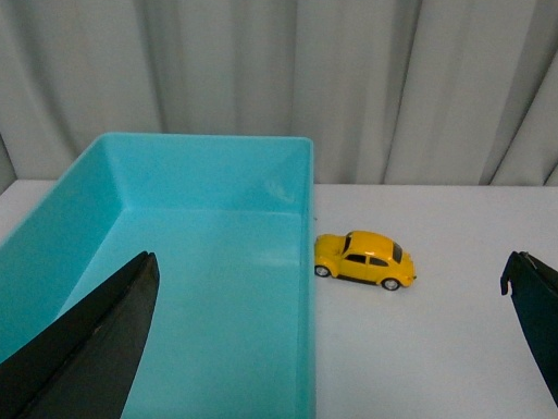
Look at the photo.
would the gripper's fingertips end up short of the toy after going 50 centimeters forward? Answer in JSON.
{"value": false}
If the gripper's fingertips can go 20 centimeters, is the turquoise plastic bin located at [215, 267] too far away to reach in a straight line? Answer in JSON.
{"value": true}
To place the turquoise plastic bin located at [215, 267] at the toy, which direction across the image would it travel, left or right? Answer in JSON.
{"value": "right"}
